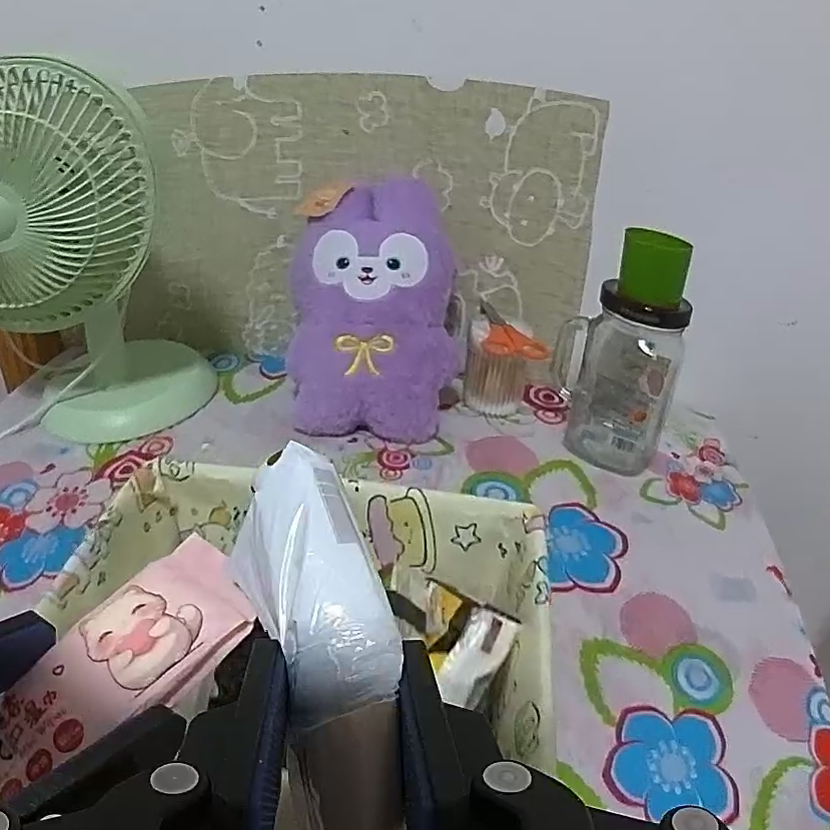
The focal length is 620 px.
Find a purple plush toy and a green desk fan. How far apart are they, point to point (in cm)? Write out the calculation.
Purple plush toy: pixel (371, 329), depth ≈ 45.1 cm
Green desk fan: pixel (31, 219), depth ≈ 33.7 cm
Offset across the image ≈ 23.3 cm
Depth offset = 45.1 - 33.7 = 11.4 cm
Total distance = √(offset across the image² + depth offset²) = √(23.3² + 11.4²) = 25.9 cm
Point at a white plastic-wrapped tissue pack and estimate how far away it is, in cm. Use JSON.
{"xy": [321, 601], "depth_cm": 11.3}
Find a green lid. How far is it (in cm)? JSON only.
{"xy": [654, 269], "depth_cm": 36.6}
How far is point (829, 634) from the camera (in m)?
0.669
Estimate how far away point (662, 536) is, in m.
0.396
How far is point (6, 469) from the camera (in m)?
0.464
